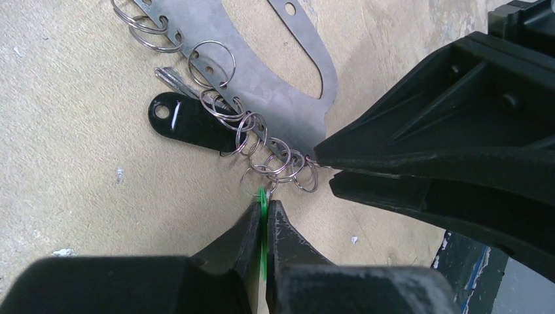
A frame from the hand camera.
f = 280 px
<question>I'd like the distance from the camera to the black tag.</question>
<answer>13.7 cm</answer>
<question>Grasp planning: width of the black tag?</question>
<answer>2.1 cm</answer>
<question>How long is the black tag from one end to the other?</question>
<answer>4.2 cm</answer>
